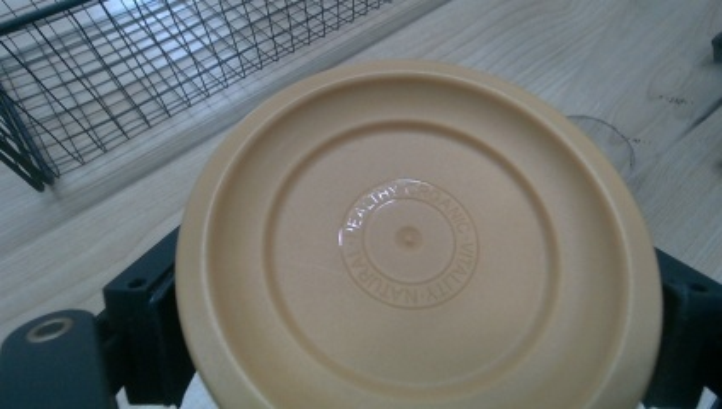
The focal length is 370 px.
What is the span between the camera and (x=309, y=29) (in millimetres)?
270

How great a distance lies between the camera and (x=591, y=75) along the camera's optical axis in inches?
10.01

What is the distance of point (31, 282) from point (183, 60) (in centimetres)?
16.3

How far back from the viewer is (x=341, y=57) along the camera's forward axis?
10.23 inches

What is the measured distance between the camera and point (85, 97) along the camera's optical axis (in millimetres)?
237

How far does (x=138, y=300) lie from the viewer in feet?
0.204

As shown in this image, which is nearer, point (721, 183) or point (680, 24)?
point (721, 183)

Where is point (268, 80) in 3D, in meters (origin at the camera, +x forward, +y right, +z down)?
(0.247, -0.062, -0.083)

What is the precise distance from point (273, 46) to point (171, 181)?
12.3 cm

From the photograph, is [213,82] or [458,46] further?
[458,46]

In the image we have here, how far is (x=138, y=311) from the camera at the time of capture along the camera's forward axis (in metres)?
0.063

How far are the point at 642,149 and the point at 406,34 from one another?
0.173m

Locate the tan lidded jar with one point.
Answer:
(418,239)

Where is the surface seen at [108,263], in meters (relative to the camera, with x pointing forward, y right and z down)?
(0.183, -0.126, 0.029)

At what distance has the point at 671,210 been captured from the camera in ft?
0.660

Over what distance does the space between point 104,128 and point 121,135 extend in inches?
0.53

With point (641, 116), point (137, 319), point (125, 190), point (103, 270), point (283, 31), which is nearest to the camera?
point (137, 319)

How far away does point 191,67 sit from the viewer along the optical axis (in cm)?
25.2
